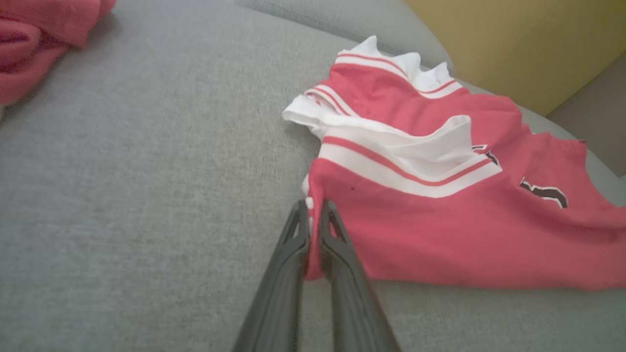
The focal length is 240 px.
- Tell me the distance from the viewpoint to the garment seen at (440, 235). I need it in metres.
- 0.137 metres
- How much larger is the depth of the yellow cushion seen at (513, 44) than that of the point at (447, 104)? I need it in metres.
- 0.296 metres
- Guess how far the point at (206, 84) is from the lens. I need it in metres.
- 0.171 metres
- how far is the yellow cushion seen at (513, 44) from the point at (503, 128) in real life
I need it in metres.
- 0.497 metres
